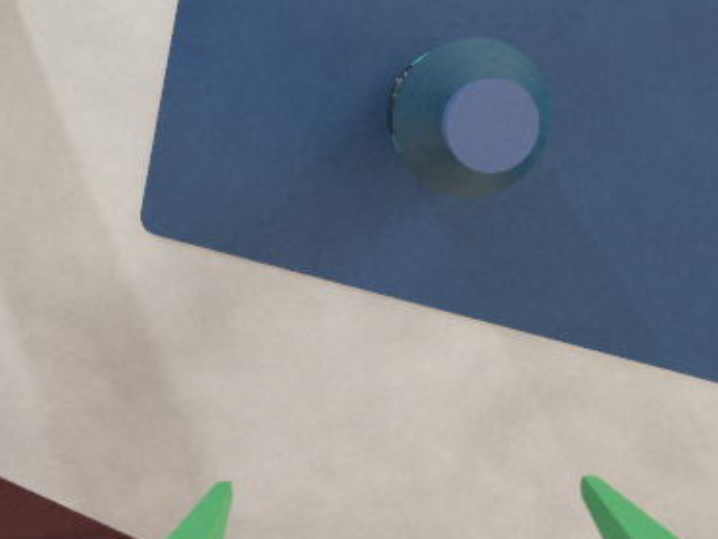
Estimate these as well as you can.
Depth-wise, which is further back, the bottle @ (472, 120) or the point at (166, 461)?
Farther: the point at (166, 461)

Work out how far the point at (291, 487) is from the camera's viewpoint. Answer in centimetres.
Its depth is about 39.9 cm.

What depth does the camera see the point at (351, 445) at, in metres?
The point at (351, 445) sits about 0.391 m away.

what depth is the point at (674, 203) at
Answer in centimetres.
The camera is 34.7 cm from the point at (674, 203).

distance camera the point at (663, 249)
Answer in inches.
Approximately 13.9 in.

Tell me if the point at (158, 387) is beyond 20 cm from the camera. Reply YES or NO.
YES.

